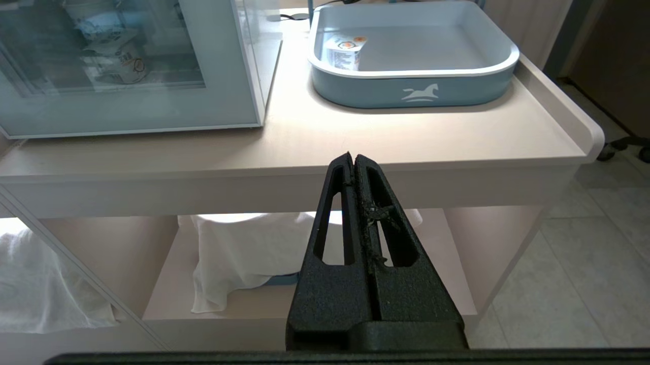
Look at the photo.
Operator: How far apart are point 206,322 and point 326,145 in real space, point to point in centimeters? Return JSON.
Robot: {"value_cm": 60}
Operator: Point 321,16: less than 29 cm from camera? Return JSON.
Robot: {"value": false}
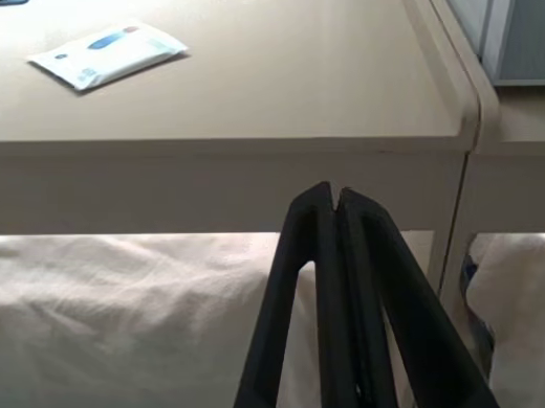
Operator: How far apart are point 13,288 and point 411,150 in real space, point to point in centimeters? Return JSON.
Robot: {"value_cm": 55}
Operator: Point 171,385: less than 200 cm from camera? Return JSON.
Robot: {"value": true}
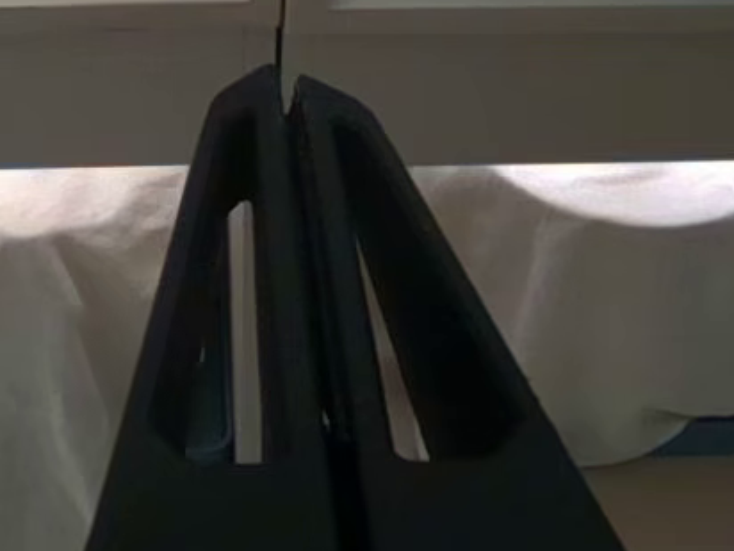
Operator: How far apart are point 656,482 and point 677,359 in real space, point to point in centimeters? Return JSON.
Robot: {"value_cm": 12}
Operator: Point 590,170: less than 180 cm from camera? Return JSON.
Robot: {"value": true}
